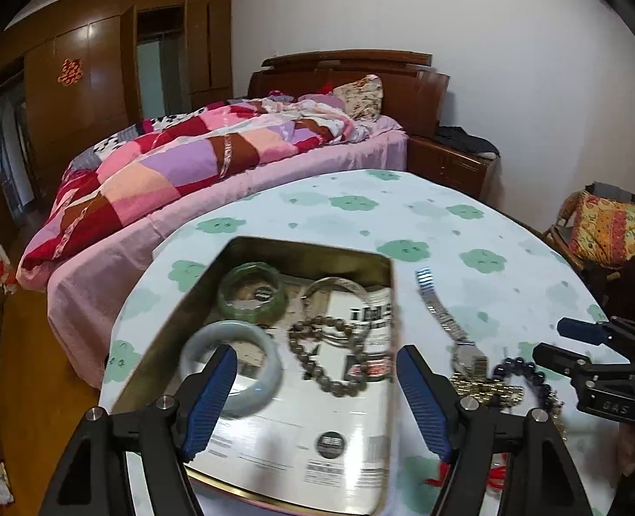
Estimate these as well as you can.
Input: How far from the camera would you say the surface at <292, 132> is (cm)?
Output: 113.7
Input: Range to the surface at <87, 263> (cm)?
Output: 53.1
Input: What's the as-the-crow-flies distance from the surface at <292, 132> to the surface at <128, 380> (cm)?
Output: 121.3
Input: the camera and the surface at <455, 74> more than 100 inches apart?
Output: No
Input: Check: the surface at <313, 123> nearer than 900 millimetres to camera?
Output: No
